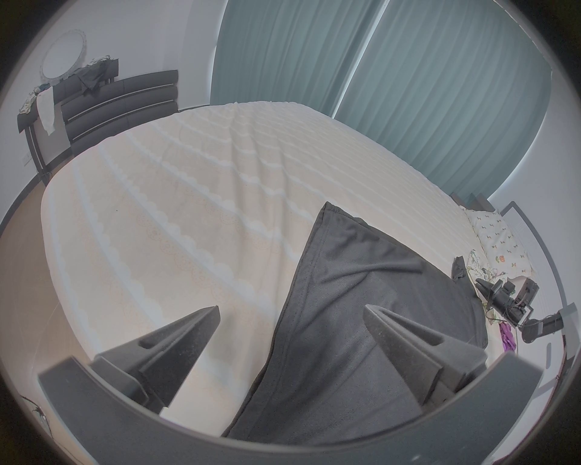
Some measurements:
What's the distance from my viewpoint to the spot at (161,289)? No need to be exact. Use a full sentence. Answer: The spot at (161,289) is at a depth of 12 centimeters.
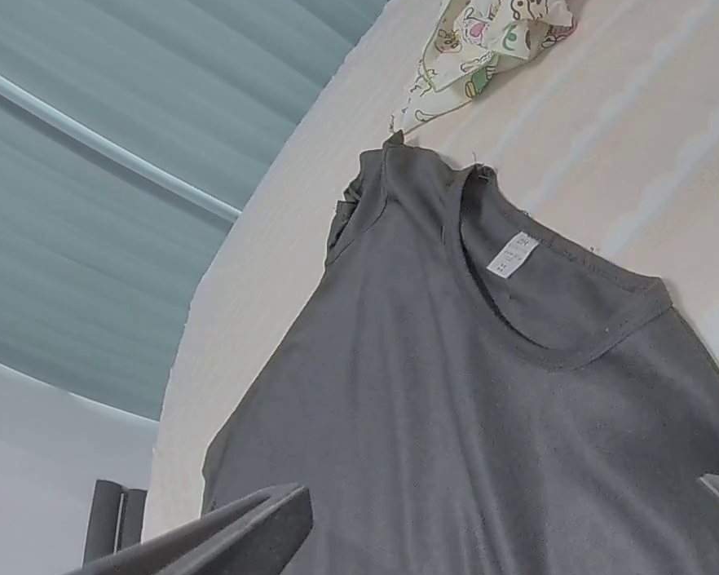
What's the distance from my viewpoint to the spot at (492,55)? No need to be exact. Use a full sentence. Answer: The spot at (492,55) is at a depth of 33 centimeters.
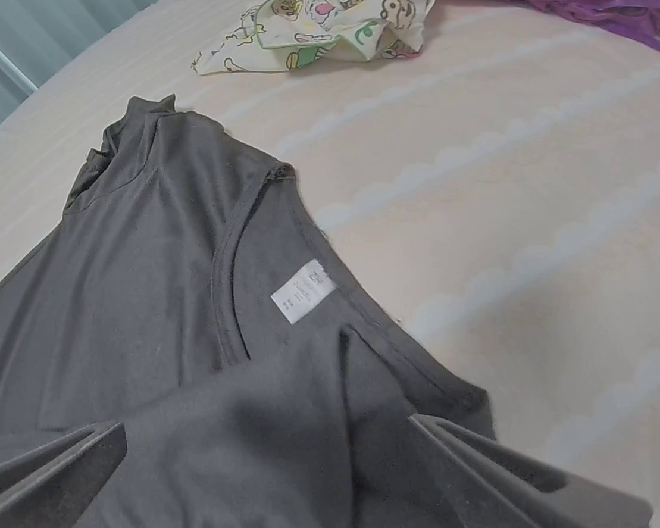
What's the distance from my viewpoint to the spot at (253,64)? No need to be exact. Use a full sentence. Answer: The spot at (253,64) is at a depth of 27 centimeters.
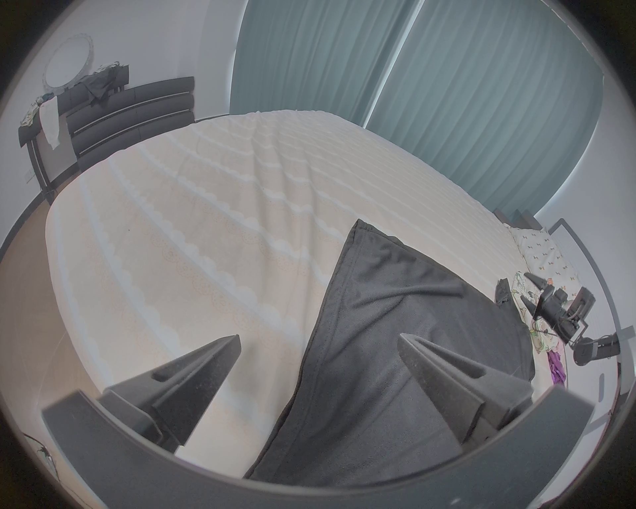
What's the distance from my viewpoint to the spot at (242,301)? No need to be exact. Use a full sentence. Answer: The spot at (242,301) is at a depth of 16 centimeters.
